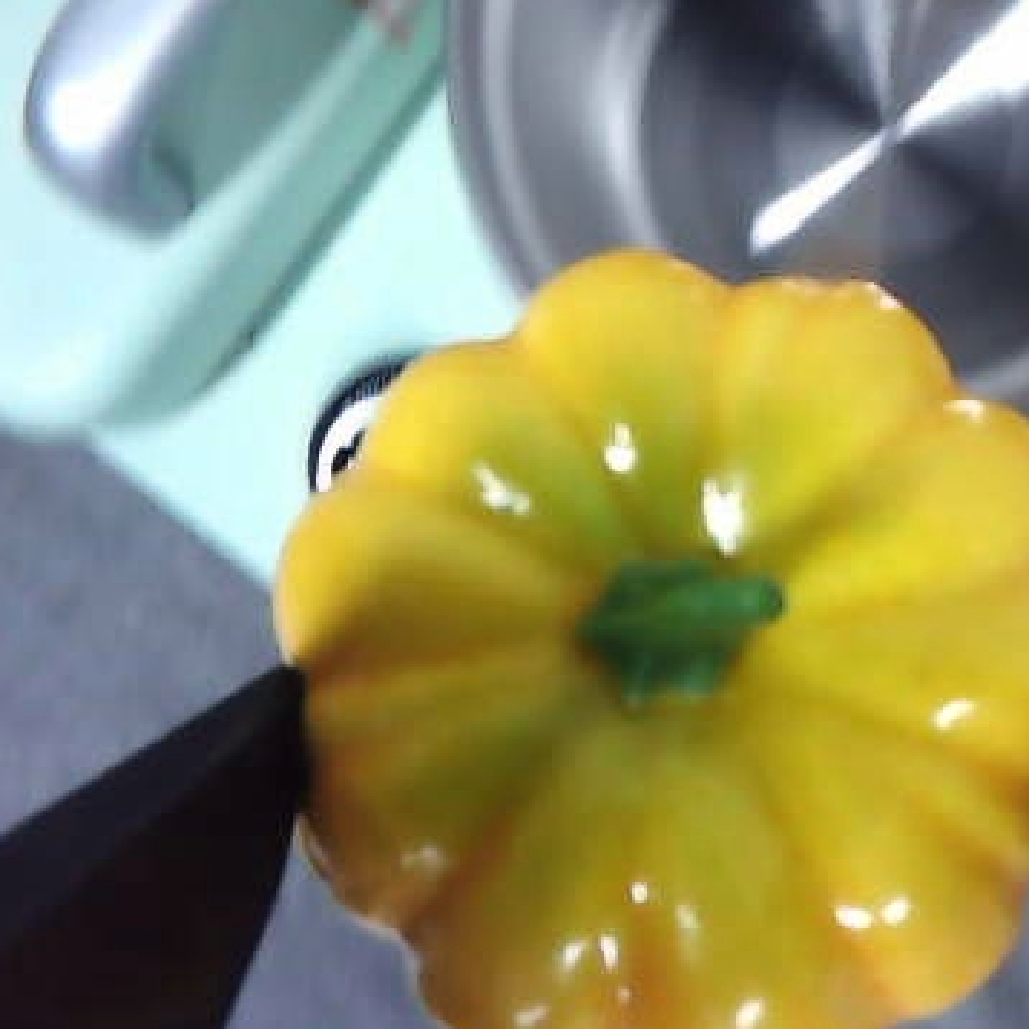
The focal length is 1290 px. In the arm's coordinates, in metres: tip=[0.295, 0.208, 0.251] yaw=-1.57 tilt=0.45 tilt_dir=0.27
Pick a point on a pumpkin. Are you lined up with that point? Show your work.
Pumpkin: at (688, 648)
Going straight down, the gripper lands at: (700, 706)
Offset right in the picture ≈ 0.001 m
Offset up in the picture ≈ 0.008 m
Picture right, in the arm's axes = (cos(yaw), sin(yaw)) = (cos(-1.57), sin(-1.57)) = (0.001, -1.000)
Picture up, in the arm's axes = (-sin(yaw), cos(yaw)) = (1.000, 0.001)
Move = offset right × picture right + offset up × picture up = 0.001 × (0.001, -1.000) + 0.008 × (1.000, 0.001) = (0.008, -0.001) m
Target = tip + move = (0.295, 0.208) + (0.008, -0.001) = (0.303, 0.207) m
Distance to move = √(0.008² + (-0.001)²) = 0.008 m
Lined up (within 0.02 m)? 0.008 < 0.02, so yes
